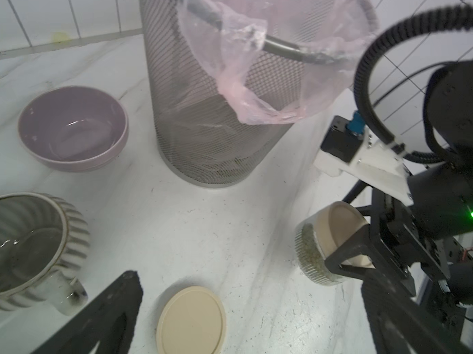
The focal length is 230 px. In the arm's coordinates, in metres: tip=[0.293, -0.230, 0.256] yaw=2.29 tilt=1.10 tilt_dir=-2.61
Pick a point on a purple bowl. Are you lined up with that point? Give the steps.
Purple bowl: at (72, 124)
Spot straight below the gripper: (184, 304)
Offset right in the image ≈ -0.186 m
Offset up in the image ≈ 0.204 m
Image right, in the arm's axes = (cos(yaw), sin(yaw)) = (cos(2.29), sin(2.29)) = (-0.659, 0.752)
Image up, in the arm's axes = (-sin(yaw), cos(yaw)) = (-0.752, -0.659)
Move = offset right × image right + offset up × image up = -0.186 × (-0.659, 0.752) + 0.204 × (-0.752, -0.659) = (-0.031, -0.274) m
New position = tip + move = (0.293, -0.230) + (-0.031, -0.274) = (0.262, -0.504) m
Distance to move = √((-0.031)² + (-0.274)²) = 0.276 m
Lined up (within 0.02 m)? 0.276 ≥ 0.02, so no
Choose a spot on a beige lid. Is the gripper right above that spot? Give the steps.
Beige lid: at (190, 332)
Spot straight below the gripper: (184, 304)
Offset right in the image ≈ 0.011 m
Offset up in the image ≈ -0.024 m
Image right, in the arm's axes = (cos(yaw), sin(yaw)) = (cos(2.29), sin(2.29)) = (-0.659, 0.752)
Image up, in the arm's axes = (-sin(yaw), cos(yaw)) = (-0.752, -0.659)
Move = offset right × image right + offset up × image up = 0.011 × (-0.659, 0.752) + (-0.024) × (-0.752, -0.659) = (0.011, 0.024) m
New position = tip + move = (0.293, -0.230) + (0.011, 0.024) = (0.304, -0.206) m
Distance to move = √(0.011² + 0.024²) = 0.026 m
Lined up (within 0.02 m)? 0.026 ≥ 0.02, so no
